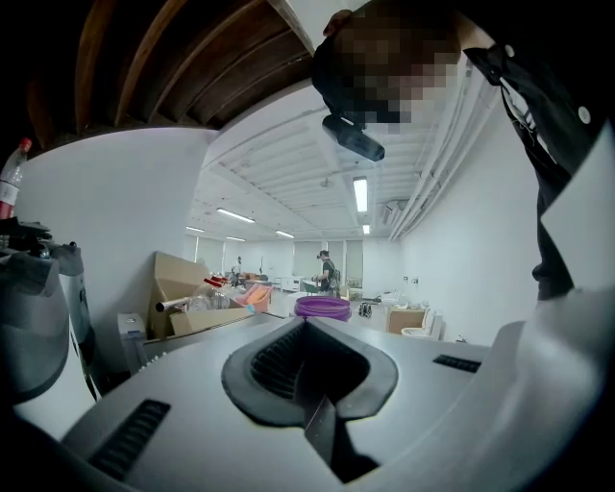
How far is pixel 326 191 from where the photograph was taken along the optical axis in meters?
2.761

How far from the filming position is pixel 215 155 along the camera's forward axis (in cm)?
145.0

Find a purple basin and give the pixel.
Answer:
(322, 307)

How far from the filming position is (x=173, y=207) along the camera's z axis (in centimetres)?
100.1

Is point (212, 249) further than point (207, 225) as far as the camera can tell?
Yes

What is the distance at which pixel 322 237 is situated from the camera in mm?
4839

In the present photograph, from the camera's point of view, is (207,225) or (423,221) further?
(207,225)

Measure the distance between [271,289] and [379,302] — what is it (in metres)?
3.508

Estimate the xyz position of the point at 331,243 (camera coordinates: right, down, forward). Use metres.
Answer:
(0.886, -0.073, 4.781)

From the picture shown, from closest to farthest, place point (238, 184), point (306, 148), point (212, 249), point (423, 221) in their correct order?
point (306, 148)
point (238, 184)
point (423, 221)
point (212, 249)

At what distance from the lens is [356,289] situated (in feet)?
14.630

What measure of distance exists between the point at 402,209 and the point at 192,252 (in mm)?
6440

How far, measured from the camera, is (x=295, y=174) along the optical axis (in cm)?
227.1

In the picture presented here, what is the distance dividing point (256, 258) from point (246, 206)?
2.111 m

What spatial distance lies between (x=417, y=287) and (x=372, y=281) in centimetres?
155.0

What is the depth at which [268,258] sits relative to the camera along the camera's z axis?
4934 millimetres

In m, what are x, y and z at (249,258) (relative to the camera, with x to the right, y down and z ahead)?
(-1.985, 0.442, 5.021)

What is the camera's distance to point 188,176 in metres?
1.097
